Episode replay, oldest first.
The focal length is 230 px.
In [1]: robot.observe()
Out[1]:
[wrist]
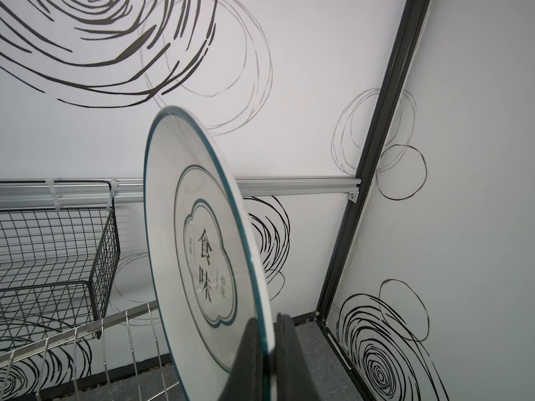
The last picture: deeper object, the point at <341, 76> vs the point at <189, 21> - The point at <341, 76>.
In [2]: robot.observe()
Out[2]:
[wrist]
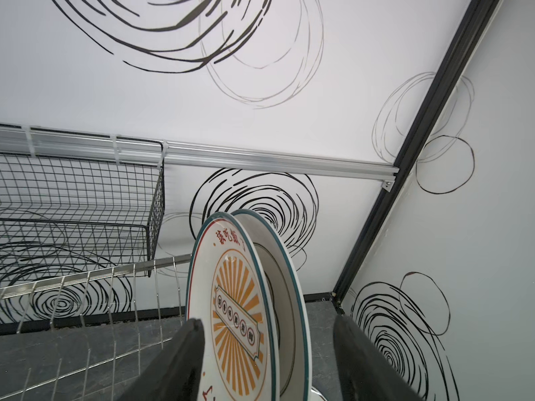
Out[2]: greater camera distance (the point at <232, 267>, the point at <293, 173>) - The point at <293, 173>.
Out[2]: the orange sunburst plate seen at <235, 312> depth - 21.1cm.
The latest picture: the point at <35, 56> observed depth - 30.8cm.
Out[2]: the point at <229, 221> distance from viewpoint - 20.7cm.
